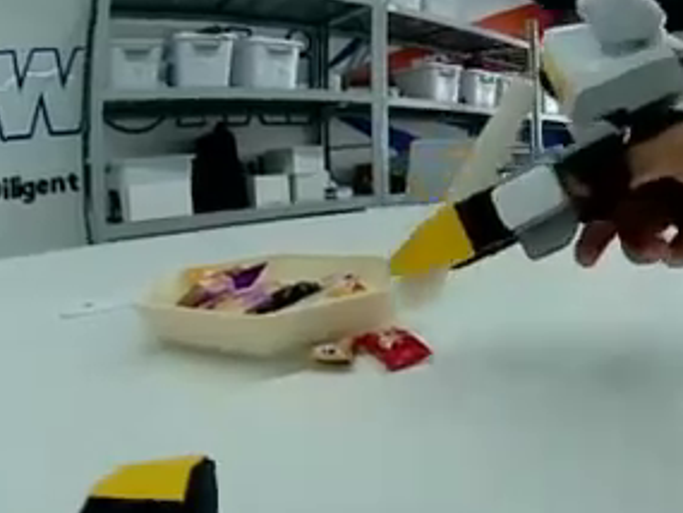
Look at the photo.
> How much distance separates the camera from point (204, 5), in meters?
2.38m.
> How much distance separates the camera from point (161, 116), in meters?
2.55m.
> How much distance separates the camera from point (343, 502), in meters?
0.16m.
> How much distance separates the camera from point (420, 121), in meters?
3.30m.
